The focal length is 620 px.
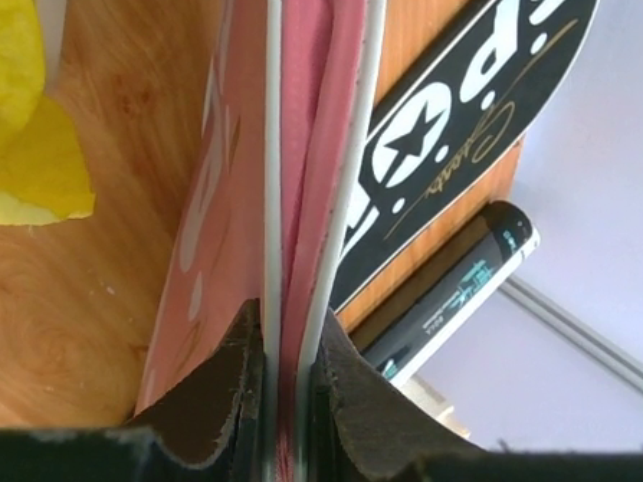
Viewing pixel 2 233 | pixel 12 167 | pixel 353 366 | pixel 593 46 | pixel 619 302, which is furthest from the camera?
pixel 619 302

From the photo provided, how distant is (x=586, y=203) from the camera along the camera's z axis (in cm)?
80.5

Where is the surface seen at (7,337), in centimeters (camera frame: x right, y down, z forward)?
(-16.7, 5.1, 32.3)

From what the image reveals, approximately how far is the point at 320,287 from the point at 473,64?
44.2cm

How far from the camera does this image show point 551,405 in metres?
0.957

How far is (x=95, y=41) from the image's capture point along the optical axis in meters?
0.258

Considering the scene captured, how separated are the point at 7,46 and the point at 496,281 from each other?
2.448 feet

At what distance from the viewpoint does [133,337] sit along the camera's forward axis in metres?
0.408

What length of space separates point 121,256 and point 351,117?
0.899 feet

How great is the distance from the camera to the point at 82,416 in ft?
1.370

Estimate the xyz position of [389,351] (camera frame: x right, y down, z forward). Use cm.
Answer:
(7.5, 12.3, 69.8)

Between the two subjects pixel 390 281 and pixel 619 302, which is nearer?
pixel 390 281

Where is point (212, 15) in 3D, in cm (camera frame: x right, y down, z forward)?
(-5.3, -10.9, 29.7)

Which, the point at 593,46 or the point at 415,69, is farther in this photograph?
the point at 593,46

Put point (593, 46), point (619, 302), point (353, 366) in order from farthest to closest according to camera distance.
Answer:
1. point (619, 302)
2. point (593, 46)
3. point (353, 366)

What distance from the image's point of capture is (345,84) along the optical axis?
0.107m

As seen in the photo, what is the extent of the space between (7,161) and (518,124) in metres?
0.603

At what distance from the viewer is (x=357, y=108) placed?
0.353ft

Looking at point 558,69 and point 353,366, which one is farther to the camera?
point 558,69

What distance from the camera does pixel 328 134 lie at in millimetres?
109

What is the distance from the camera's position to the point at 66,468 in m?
0.032

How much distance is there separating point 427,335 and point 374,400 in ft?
2.165

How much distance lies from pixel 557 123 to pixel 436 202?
218mm
